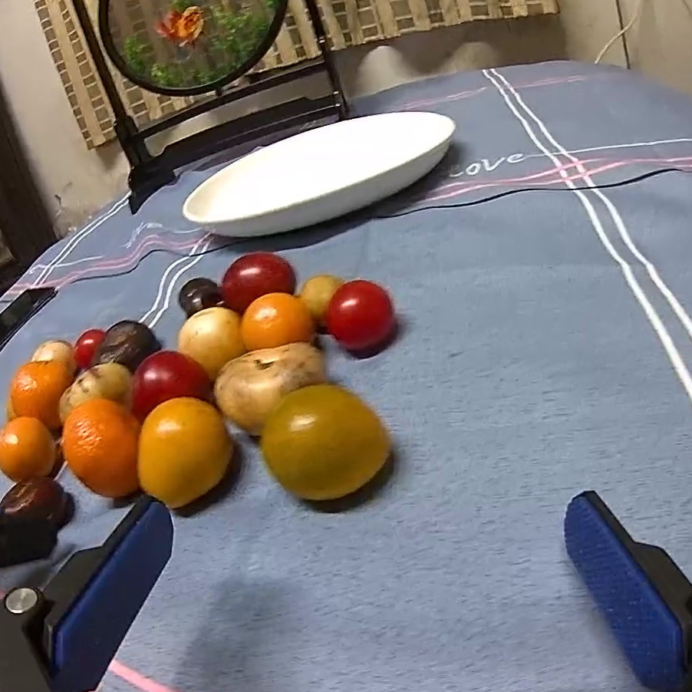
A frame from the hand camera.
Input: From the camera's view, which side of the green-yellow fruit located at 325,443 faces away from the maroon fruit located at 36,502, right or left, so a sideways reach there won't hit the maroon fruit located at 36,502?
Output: Right
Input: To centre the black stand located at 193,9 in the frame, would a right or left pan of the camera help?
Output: Left
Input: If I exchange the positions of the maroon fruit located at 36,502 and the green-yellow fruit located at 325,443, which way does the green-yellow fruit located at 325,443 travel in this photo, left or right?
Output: Left
